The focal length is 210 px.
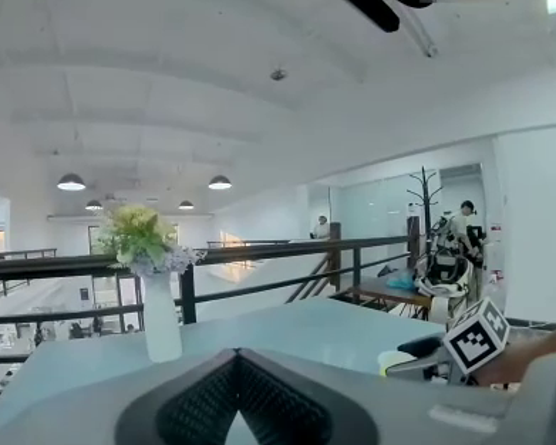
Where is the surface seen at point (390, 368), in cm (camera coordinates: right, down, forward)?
(20.6, 24.5, 31.5)

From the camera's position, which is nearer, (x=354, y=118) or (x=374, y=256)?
(x=354, y=118)

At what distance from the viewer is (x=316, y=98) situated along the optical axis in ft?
13.18

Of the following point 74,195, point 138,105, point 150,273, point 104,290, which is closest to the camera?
point 150,273

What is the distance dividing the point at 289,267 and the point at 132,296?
21.090 feet

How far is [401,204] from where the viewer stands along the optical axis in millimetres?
4578

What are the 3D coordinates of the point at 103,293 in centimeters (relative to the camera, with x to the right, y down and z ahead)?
(-585.3, 236.3, 549.8)

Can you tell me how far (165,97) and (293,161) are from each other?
280.8 centimetres

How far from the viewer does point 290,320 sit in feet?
2.54

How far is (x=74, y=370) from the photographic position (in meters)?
0.30

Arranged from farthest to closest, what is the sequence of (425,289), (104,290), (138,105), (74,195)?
(104,290)
(74,195)
(138,105)
(425,289)

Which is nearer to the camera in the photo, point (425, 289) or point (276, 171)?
point (425, 289)

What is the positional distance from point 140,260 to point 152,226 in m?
0.09

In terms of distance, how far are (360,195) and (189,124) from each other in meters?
4.33

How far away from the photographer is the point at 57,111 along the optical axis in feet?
8.20

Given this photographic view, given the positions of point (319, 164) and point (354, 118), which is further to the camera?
point (319, 164)

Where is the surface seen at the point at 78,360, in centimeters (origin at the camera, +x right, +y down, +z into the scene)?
(-51.1, 36.3, 34.4)

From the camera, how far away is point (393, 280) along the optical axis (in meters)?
1.32

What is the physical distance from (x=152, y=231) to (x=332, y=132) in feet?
13.15

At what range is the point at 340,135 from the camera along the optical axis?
3.71 metres

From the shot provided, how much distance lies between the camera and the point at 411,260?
276.8cm

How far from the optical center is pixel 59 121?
2.55 m

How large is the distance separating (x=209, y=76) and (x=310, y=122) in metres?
2.08
